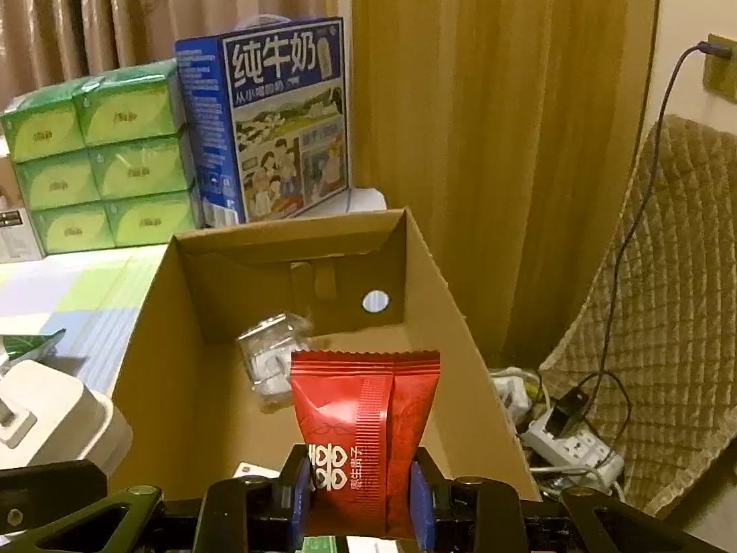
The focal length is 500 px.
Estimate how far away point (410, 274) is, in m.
0.456
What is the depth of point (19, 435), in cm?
13.6
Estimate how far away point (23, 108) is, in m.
0.512
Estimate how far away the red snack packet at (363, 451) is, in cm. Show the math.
Physical size ≈ 5.3 cm
Edges: (363, 535), (365, 353)
Size in pixels = √((365 - 363)² + (535 - 353)²) = 182 px
Distance from the camera = focal length · physical size / size in pixels = 500 · 5.3 / 182 = 14.6 cm
